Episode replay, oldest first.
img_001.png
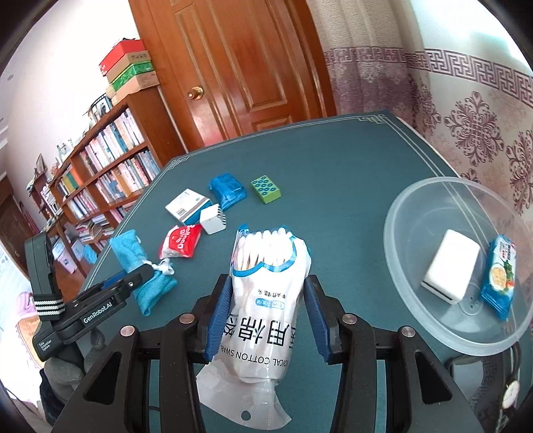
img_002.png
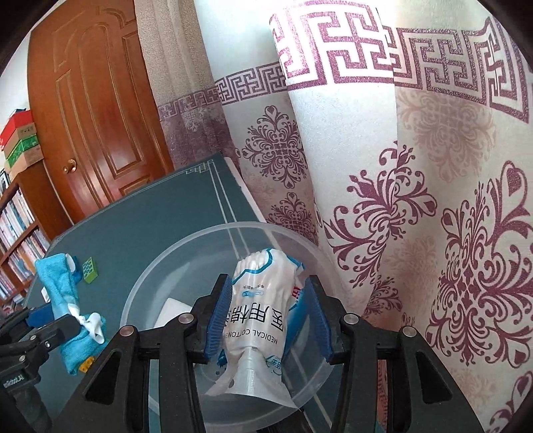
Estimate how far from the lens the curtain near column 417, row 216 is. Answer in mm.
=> 151 millimetres
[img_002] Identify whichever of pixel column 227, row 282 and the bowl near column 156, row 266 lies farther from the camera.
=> The bowl near column 156, row 266
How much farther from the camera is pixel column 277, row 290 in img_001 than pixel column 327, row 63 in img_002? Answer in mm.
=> 33 millimetres
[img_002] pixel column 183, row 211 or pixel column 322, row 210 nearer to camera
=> Pixel column 322, row 210
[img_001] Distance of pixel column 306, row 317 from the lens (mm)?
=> 181 millimetres
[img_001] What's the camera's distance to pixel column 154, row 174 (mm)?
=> 1004 millimetres
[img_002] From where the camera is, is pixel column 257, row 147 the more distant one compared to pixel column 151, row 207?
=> No
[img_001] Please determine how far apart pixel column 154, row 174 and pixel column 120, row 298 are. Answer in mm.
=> 1059 millimetres
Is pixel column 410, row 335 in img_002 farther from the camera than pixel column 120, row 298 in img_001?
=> No
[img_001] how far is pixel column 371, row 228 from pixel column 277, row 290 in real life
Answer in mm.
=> 176 millimetres
